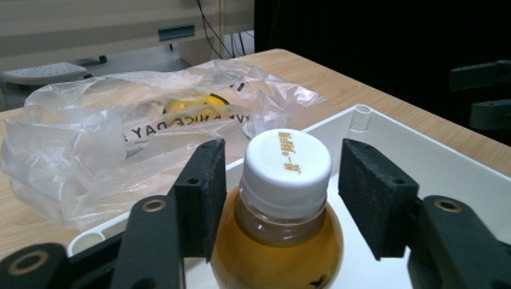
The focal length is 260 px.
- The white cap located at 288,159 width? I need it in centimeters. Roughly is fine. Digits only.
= 3
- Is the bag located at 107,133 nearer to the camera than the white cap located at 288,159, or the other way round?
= white cap
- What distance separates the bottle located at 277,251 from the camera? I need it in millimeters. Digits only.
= 88
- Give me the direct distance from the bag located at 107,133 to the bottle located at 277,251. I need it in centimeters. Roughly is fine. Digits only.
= 23
